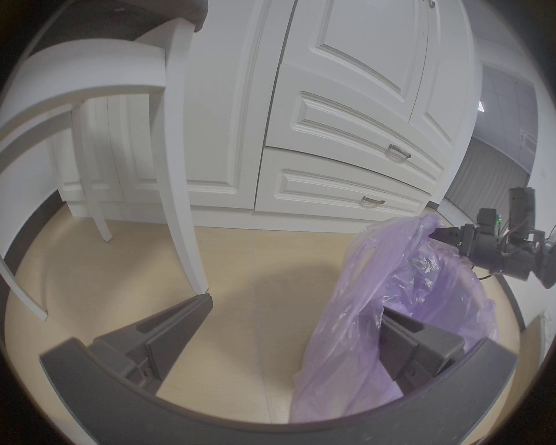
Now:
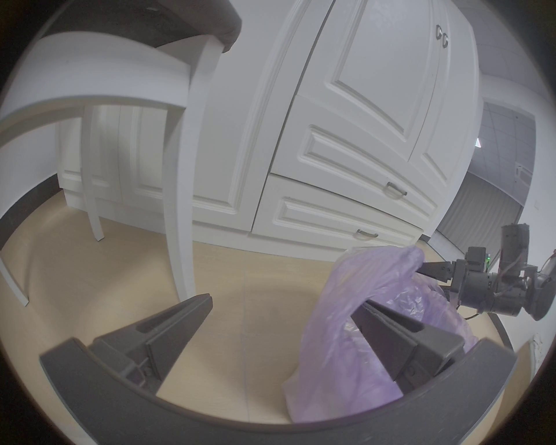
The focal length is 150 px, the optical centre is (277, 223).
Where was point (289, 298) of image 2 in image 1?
[299, 271]
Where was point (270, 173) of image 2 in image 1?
[265, 146]
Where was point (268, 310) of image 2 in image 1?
[279, 285]
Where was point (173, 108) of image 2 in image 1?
[153, 91]
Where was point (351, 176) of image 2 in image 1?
[351, 141]
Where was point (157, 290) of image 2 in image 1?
[169, 278]
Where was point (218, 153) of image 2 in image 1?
[209, 133]
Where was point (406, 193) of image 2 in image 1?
[409, 155]
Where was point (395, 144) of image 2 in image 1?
[393, 105]
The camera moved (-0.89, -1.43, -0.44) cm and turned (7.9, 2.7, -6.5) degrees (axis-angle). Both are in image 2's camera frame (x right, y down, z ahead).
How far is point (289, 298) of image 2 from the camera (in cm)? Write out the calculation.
Same point in image 1: (299, 271)
Lens distortion: too large to triangulate
Depth by eye ≈ 37.8 cm
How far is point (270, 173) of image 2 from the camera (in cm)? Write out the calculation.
Same point in image 1: (265, 146)
Lens distortion: small
Without the rotation = (265, 146) rotated by (-7.9, -2.7, 6.5) degrees = (266, 169)
Disparity in x = 266 - 270 = -4 px, too small to triangulate
Depth by eye ≈ 34.4 cm
